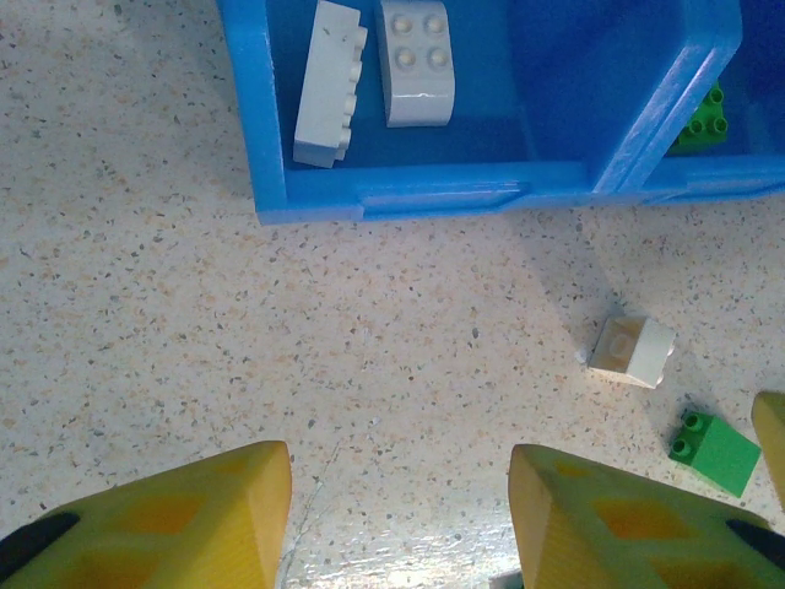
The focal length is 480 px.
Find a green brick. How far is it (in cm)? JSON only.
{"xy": [707, 444], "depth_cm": 25.9}
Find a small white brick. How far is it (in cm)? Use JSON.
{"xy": [415, 52], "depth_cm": 22.6}
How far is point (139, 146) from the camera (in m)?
0.222
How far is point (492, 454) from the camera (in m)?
0.250
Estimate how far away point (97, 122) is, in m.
0.219
